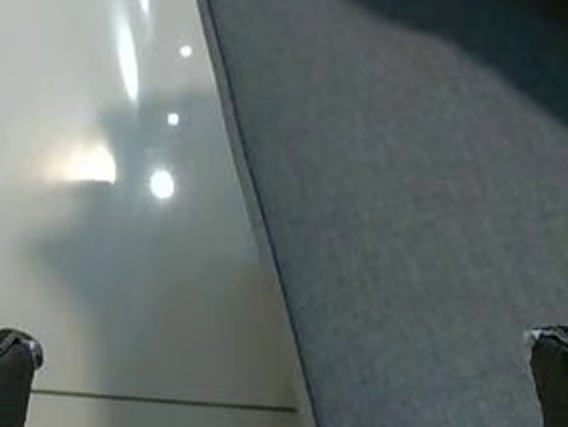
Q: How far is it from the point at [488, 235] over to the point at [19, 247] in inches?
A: 21.6 inches
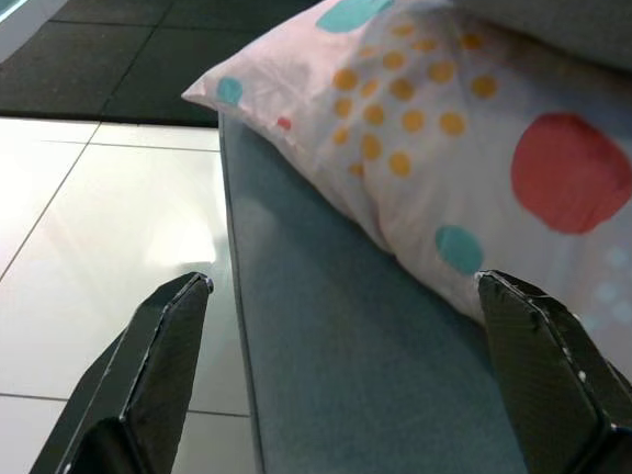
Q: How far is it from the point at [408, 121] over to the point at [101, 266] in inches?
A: 27.4 inches
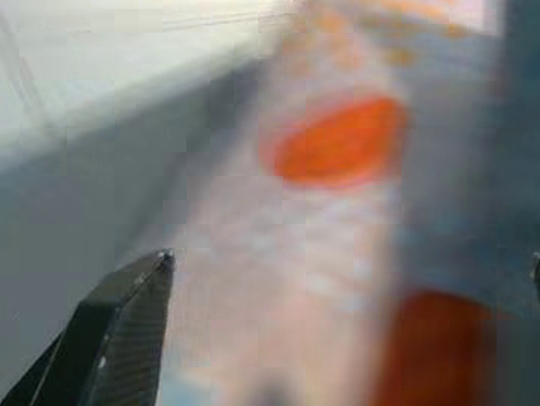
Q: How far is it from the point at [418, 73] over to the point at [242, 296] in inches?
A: 5.4 inches
